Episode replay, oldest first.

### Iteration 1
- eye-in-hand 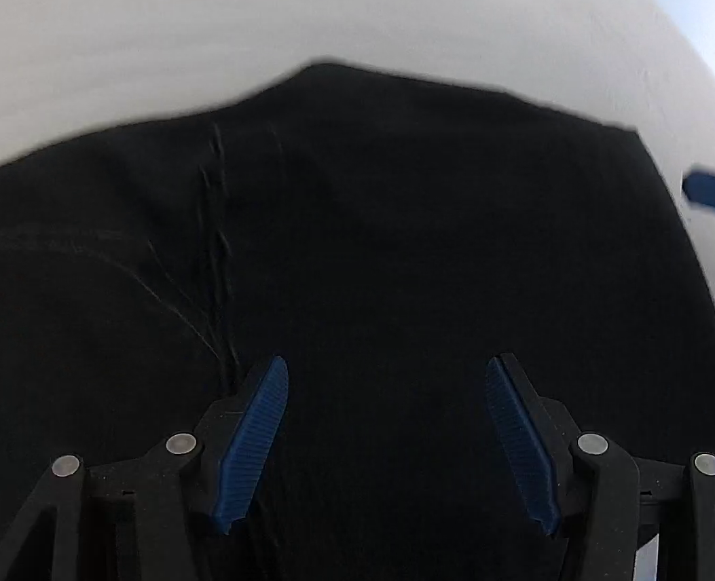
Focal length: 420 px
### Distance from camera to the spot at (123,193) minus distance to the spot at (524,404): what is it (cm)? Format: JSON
{"answer_cm": 5.8}

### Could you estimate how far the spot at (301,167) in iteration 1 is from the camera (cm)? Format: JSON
{"answer_cm": 16.7}

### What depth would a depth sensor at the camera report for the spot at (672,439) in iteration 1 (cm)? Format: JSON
{"answer_cm": 16.4}


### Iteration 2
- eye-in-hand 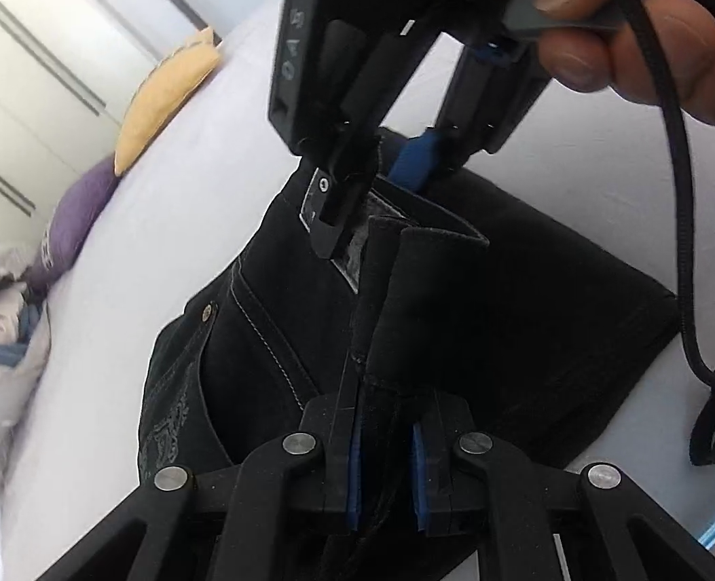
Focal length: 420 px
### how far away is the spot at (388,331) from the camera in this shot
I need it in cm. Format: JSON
{"answer_cm": 8.7}

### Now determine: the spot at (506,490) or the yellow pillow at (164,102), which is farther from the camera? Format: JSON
{"answer": "yellow pillow at (164,102)"}

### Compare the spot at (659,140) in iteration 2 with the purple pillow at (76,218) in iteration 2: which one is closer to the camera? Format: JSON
{"answer": "spot at (659,140) in iteration 2"}

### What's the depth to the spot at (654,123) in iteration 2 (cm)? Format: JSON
{"answer_cm": 17.8}

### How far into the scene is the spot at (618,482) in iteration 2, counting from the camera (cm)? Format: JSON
{"answer_cm": 6.4}

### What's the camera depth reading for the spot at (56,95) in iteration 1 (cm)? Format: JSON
{"answer_cm": 16.4}

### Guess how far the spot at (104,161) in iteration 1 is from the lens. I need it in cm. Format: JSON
{"answer_cm": 15.0}

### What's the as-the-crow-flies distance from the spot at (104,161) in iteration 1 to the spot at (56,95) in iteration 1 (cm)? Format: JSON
{"answer_cm": 7.5}

